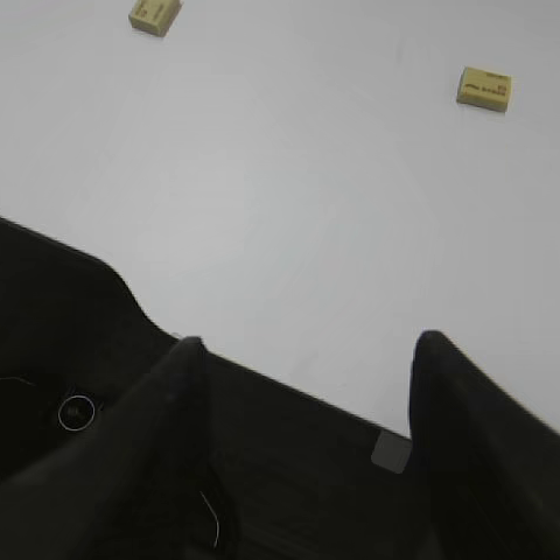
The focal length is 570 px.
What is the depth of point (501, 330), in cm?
33.4
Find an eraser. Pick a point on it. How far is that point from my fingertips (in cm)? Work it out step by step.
Where the fingertips would meet: at (315, 378), depth ≈ 12.1 cm
Eraser: at (483, 88), depth ≈ 37.5 cm
Ahead = object depth − fingertip depth = 37.5 − 12.1 = 25.4 cm
Right of the fingertips ≈ 10.7 cm
Down from the fingertips ≈ -13.6 cm
Total distance = √(ahead² + right² + down²) = √(25.4² + 10.7² + (-13.6)²) = 30.7 cm
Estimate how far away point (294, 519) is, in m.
0.945
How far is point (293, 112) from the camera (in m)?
0.372
